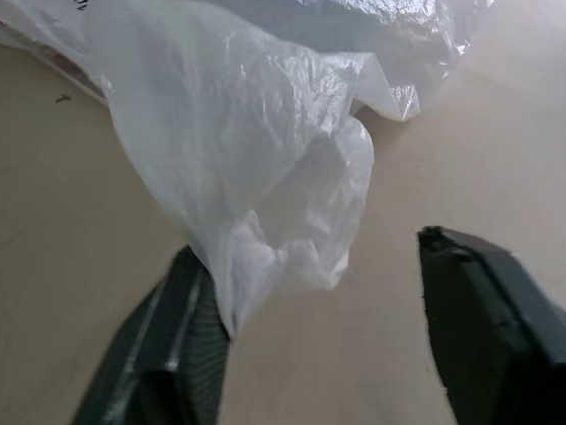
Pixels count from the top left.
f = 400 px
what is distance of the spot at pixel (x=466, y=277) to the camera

About 7.2 cm from the camera.

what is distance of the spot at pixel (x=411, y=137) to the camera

About 20.2 cm from the camera.

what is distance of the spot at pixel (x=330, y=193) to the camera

About 11.1 cm from the camera.

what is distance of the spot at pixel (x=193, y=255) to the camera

About 7.4 cm from the camera.

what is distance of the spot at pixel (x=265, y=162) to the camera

About 8.4 cm from the camera.

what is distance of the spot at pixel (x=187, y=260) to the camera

About 7.3 cm from the camera.

